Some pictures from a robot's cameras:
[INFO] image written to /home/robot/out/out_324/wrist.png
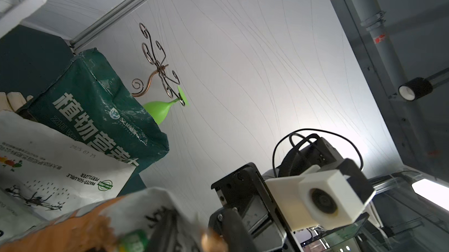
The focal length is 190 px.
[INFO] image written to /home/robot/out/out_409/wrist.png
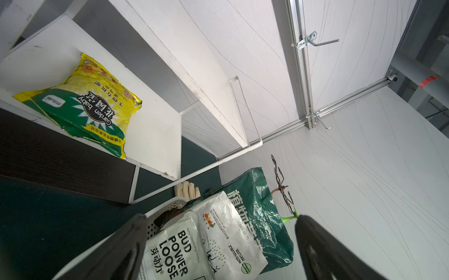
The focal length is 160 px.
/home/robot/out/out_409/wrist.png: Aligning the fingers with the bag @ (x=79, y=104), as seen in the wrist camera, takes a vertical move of 33mm up.
